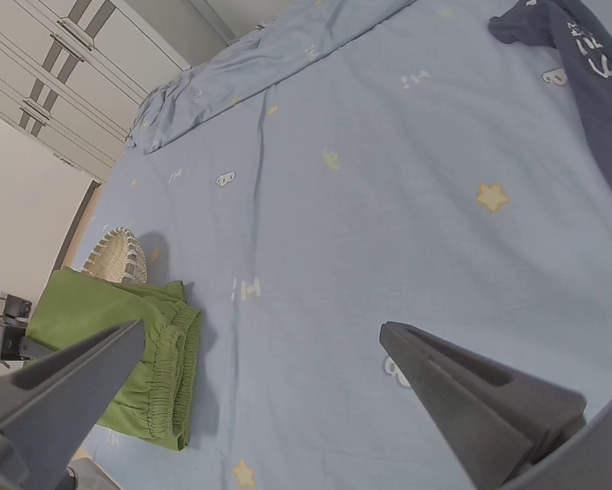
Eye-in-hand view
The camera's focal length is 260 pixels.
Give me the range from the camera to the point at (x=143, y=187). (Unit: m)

0.709

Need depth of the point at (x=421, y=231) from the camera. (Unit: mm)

289

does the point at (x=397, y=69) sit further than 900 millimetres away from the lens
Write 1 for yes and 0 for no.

0

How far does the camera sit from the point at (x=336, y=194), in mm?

361

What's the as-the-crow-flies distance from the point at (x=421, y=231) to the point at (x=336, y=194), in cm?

12.6

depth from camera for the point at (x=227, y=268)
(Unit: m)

0.402

